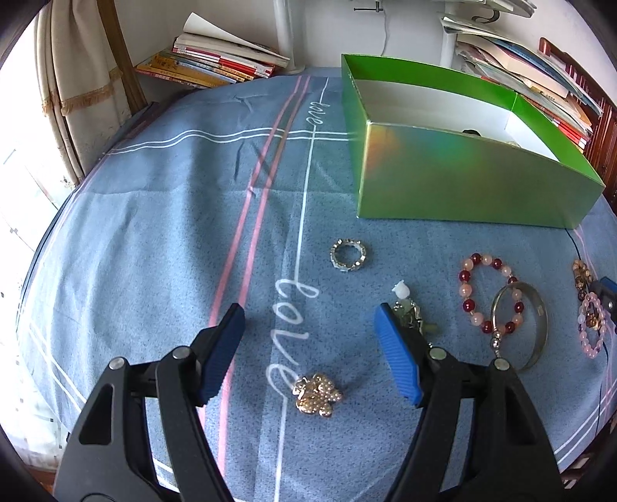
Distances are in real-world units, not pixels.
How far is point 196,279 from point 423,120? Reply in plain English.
Estimated: 29.8 centimetres.
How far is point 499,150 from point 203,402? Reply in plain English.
Estimated: 18.5 centimetres.
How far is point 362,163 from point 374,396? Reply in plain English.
Estimated: 12.4 centimetres.
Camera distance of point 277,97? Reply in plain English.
I'd say 30.1 centimetres.
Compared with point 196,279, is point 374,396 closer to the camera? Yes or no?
yes
